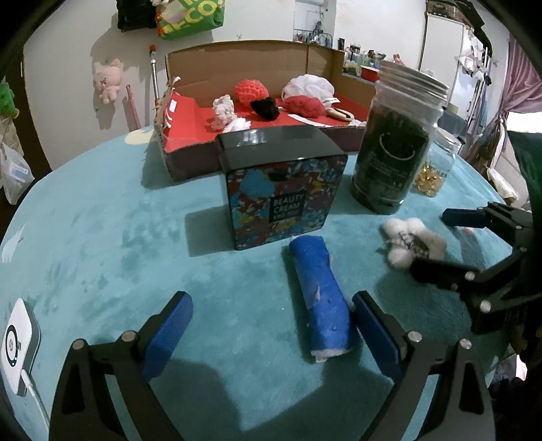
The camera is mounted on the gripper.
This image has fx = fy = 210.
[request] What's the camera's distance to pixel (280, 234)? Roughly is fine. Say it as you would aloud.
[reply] One hundred thirty-nine millimetres.
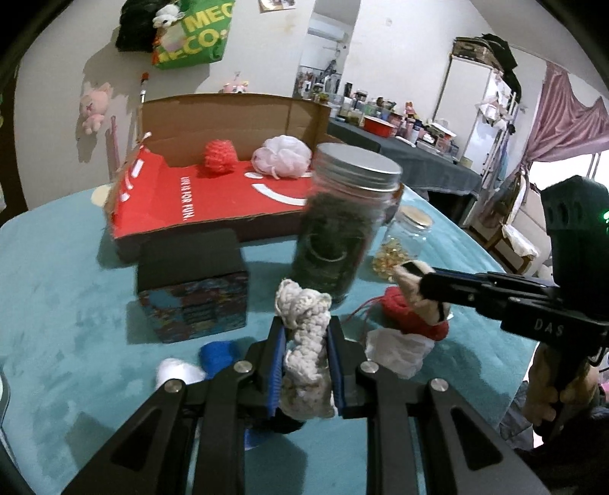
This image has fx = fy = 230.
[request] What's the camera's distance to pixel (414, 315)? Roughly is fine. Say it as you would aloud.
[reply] One hundred seventy-seven millimetres.
